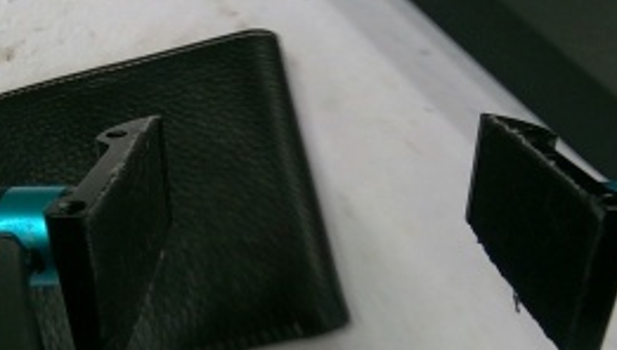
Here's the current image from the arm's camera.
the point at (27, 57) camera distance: 18.6 centimeters
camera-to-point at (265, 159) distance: 15.8 centimeters
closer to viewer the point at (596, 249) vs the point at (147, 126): the point at (596, 249)
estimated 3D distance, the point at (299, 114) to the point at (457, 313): 8.0 centimeters
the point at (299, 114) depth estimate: 17.5 centimeters
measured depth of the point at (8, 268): 6.6 centimeters
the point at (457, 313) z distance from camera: 14.8 centimeters
